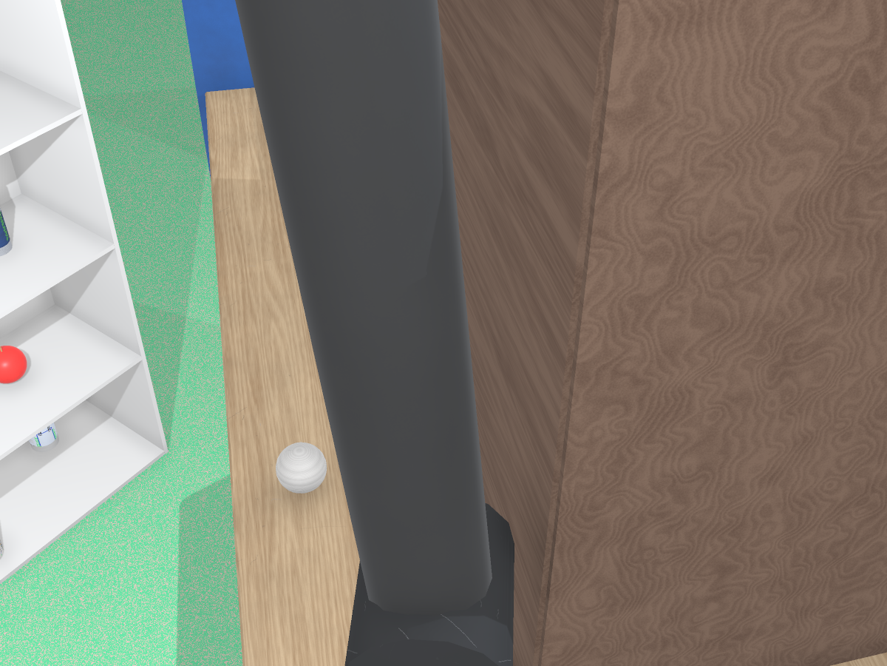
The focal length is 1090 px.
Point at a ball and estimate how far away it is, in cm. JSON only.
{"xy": [301, 468], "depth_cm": 83.2}
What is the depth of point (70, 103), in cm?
161.7
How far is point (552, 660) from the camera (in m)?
0.651
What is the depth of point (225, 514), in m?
1.995
